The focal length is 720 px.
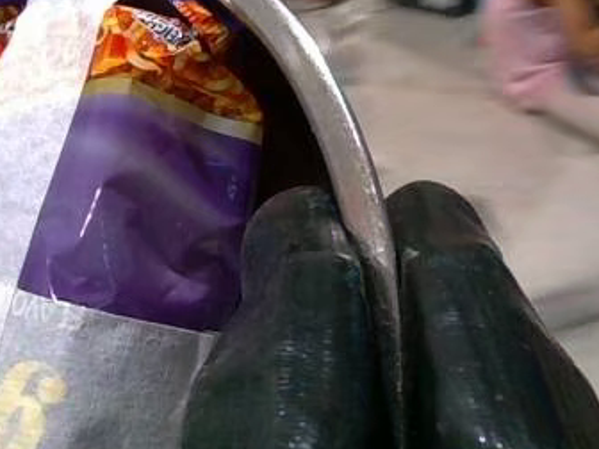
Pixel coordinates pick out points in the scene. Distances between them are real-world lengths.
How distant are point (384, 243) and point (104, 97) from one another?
5.4cm

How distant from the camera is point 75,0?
0.405 feet

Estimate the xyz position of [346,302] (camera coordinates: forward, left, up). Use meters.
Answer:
(0.068, -0.004, -0.007)

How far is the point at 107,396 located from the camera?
0.349 feet

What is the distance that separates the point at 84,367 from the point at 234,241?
0.095 ft

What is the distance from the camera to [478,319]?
66 millimetres

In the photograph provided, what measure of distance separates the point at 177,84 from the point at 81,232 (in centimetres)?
2.8

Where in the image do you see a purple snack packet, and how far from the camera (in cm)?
(118, 198), 10.8 cm

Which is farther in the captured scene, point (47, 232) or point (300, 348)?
point (47, 232)

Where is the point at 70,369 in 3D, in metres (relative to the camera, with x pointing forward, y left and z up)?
(0.105, 0.033, -0.021)

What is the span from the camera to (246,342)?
6.5cm

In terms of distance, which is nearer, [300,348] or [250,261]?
[300,348]

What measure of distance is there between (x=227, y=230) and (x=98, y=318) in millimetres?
23

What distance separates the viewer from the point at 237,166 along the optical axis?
0.12 m

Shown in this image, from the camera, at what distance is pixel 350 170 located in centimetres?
8.9

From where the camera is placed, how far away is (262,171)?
0.12 meters

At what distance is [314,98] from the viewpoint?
9.7cm

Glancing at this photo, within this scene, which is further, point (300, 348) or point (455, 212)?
point (455, 212)
